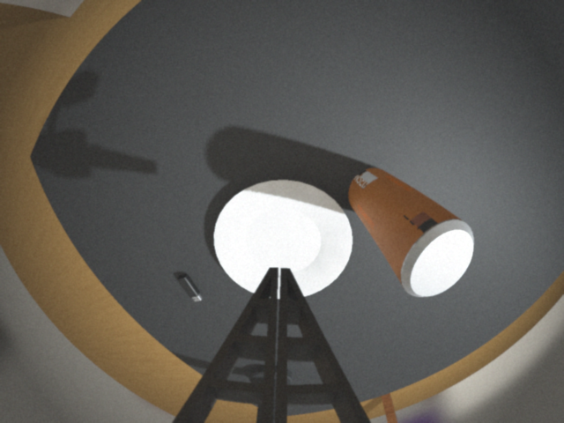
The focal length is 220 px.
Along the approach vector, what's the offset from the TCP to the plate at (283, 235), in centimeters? 12.2 centimeters ahead.
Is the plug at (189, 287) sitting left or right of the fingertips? Left!
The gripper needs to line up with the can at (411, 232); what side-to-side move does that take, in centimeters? Around 7.0 centimeters to the right.
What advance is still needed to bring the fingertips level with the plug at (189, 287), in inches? 4.5 inches.
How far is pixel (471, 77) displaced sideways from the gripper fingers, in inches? Just about 8.8 inches to the right.
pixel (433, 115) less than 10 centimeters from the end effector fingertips no
